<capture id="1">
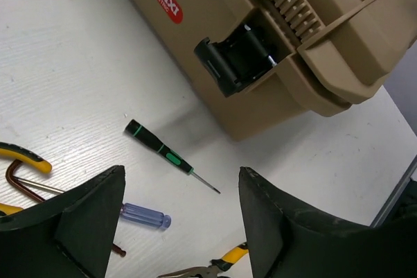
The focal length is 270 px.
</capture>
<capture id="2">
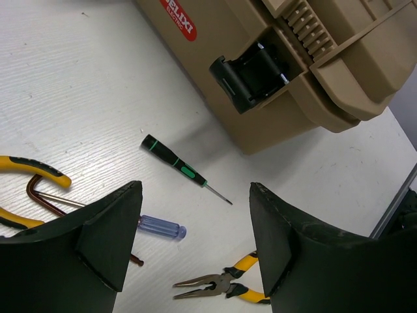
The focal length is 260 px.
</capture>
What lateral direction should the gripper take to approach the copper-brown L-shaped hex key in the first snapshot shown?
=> left
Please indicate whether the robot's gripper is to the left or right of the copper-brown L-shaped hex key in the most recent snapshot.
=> right
